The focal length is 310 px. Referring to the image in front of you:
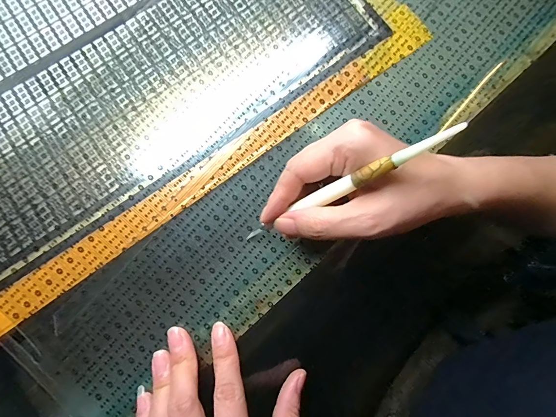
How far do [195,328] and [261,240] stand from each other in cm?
7.7

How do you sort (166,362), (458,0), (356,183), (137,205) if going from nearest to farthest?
(356,183), (166,362), (137,205), (458,0)

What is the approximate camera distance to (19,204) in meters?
0.232

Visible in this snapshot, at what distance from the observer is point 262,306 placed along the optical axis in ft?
0.734

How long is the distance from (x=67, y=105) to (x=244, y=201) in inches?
6.24

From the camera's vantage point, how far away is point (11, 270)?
0.739 feet

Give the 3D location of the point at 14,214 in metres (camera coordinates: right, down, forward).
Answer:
(-0.193, 0.004, 0.231)

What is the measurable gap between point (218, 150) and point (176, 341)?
140mm

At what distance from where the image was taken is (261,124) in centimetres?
24.3

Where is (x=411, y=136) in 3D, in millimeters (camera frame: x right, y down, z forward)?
(105, -57, 243)

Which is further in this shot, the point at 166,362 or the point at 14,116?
the point at 14,116

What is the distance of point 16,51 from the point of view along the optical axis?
0.839 ft

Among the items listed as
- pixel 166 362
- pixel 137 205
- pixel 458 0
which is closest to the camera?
pixel 166 362

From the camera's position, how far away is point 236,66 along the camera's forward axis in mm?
249

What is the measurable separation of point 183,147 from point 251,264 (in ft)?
0.338

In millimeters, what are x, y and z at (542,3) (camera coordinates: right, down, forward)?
(222, -172, 258)

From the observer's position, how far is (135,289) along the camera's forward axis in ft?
0.745

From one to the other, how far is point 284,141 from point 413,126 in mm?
103

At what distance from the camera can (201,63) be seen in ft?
0.822

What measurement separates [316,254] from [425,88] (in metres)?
0.159

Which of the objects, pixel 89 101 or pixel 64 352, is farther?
pixel 89 101

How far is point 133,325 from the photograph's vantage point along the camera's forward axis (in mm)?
223

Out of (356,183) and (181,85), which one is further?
(181,85)
